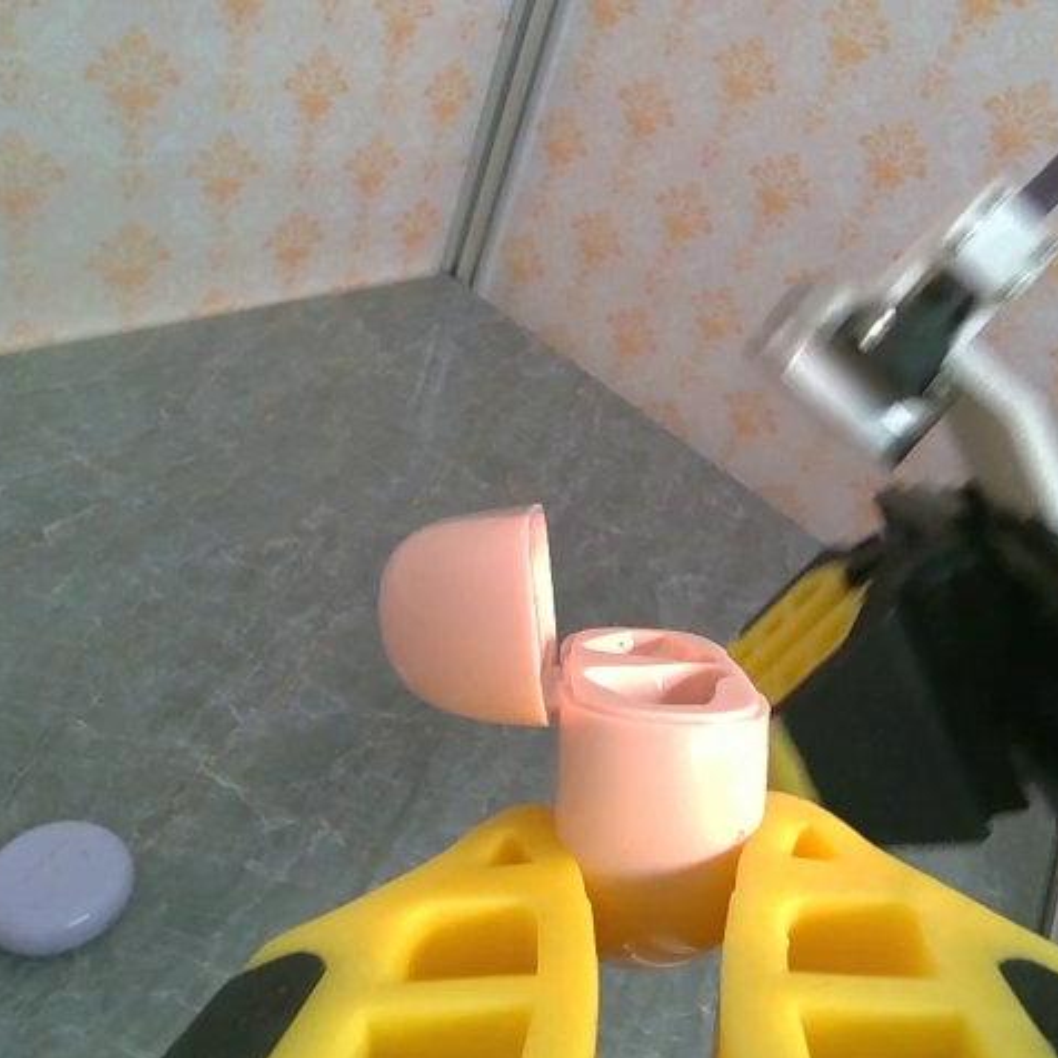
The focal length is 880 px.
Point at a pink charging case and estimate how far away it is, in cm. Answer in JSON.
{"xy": [652, 767], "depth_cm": 7.5}
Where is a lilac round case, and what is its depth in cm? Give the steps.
Location: (52, 885)
Opposite edges: (26, 832), (81, 943)
Apparent span = √((81 − 26)² + (943 − 832)²) = 124 px
True span ≈ 4.8 cm
Depth = focal length × true span ÷ apparent span = 880 × 4.8 ÷ 124 = 34.1 cm
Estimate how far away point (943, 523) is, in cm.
20.3
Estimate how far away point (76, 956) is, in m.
0.323
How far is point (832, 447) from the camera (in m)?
0.779
